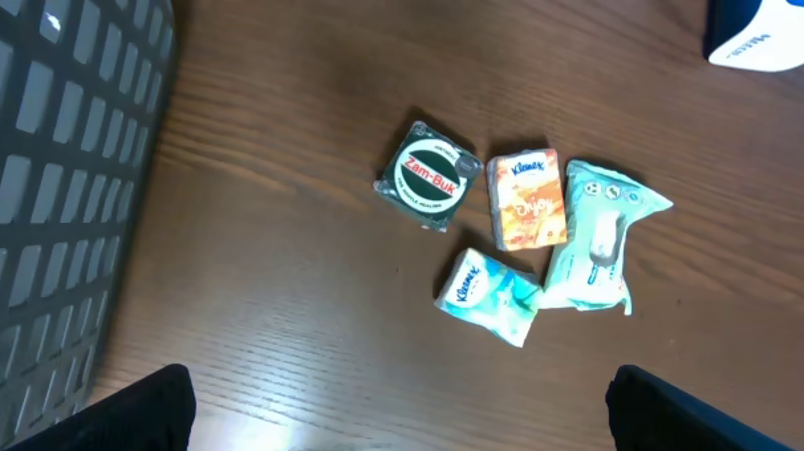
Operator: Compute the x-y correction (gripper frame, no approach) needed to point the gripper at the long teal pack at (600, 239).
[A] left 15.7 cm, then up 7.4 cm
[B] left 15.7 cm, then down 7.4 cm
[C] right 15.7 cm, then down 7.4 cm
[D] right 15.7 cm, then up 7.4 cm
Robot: C
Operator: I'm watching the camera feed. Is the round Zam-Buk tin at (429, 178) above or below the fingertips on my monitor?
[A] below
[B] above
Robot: B
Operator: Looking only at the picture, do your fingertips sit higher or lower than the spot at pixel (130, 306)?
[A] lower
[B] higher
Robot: A
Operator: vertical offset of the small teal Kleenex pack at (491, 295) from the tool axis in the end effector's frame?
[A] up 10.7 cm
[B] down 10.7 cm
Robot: B
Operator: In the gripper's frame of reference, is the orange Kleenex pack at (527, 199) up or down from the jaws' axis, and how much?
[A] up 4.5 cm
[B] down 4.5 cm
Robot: B
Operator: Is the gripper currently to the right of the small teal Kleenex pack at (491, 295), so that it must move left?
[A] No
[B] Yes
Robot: A
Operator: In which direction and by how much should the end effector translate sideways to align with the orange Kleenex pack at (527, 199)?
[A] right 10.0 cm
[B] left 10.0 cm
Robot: A
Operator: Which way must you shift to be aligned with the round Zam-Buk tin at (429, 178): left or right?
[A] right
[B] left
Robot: A
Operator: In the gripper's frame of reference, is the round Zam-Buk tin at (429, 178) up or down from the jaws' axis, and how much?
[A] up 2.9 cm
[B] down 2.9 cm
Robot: B
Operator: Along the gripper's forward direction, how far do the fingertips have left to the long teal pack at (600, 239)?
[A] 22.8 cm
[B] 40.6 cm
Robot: A
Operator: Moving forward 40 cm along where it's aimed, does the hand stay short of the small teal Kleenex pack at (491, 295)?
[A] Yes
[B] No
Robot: B
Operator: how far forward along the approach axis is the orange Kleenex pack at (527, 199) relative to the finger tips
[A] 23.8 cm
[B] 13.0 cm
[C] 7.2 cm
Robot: A
